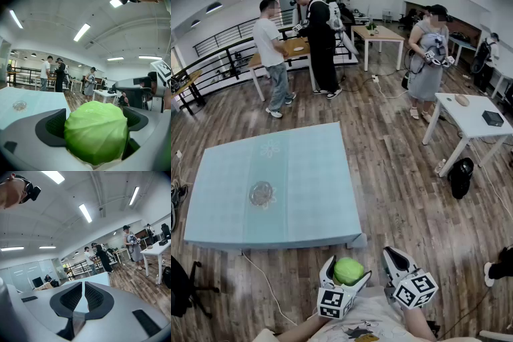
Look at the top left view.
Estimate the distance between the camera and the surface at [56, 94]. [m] approx. 0.75 m
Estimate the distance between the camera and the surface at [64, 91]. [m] approx. 2.80 m
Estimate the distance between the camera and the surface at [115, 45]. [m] approx. 2.04 m
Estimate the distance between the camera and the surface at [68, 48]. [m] approx. 2.70 m
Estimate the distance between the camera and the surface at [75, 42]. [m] approx. 2.70 m
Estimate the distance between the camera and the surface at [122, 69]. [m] approx. 3.43 m
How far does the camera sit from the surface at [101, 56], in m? approx. 3.73 m
